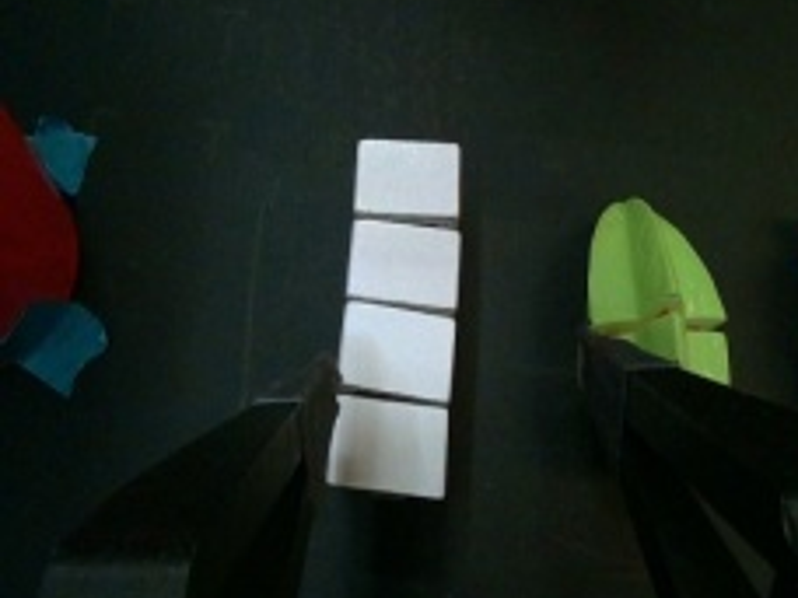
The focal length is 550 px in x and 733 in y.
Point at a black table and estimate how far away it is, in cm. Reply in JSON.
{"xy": [530, 43], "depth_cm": 22.4}
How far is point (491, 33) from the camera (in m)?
0.22
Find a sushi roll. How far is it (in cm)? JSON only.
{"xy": [397, 316], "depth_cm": 17.0}
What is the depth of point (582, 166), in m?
0.21
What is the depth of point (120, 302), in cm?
19.2
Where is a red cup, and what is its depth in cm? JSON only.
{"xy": [29, 218], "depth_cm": 15.9}
